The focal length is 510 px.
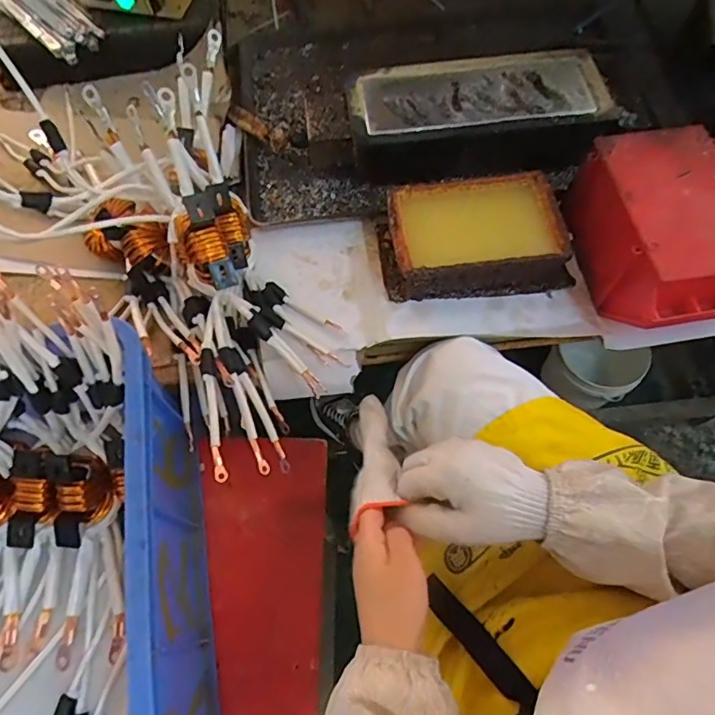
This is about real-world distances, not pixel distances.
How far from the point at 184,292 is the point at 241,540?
0.301 m

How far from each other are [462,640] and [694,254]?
441mm

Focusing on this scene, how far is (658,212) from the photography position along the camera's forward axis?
55.6 centimetres

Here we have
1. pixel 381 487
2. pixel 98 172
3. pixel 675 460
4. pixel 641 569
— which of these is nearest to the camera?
pixel 641 569

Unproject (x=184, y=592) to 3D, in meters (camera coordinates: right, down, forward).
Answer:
(-0.178, 0.241, 0.527)

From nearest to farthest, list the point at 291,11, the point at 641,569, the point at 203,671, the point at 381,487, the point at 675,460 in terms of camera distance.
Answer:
the point at 641,569 < the point at 381,487 < the point at 203,671 < the point at 291,11 < the point at 675,460

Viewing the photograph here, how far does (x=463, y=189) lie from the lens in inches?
25.02

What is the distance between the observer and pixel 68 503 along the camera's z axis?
1.763 ft

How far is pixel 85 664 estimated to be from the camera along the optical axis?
1.767ft

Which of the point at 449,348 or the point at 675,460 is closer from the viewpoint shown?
the point at 449,348

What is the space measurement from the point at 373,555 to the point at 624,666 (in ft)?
0.603

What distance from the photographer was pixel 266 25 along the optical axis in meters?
0.891

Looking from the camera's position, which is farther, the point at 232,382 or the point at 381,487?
the point at 232,382

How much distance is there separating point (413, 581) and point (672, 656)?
0.171 metres

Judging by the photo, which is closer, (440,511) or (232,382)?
(440,511)

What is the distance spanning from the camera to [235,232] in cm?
61.9

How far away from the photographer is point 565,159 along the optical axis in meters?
0.712

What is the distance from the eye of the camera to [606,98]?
677mm

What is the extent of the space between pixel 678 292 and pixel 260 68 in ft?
2.276

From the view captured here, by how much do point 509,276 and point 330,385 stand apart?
0.254m

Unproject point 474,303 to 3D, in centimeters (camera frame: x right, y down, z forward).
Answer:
(14.7, -6.7, 64.4)

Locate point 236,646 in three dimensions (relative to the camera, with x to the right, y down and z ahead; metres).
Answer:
(-0.128, 0.308, 0.547)

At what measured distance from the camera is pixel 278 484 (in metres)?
0.629
